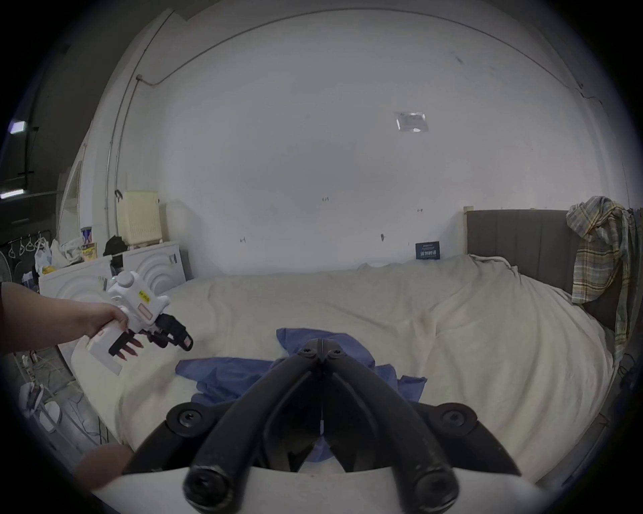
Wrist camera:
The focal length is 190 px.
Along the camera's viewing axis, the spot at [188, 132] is 125.0 centimetres out.
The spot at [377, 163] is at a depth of 110.4 centimetres.
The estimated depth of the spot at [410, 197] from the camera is 111.2 centimetres.
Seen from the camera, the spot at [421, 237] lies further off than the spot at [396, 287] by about 42.2 centimetres.
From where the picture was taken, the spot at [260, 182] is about 124.3 centimetres away.
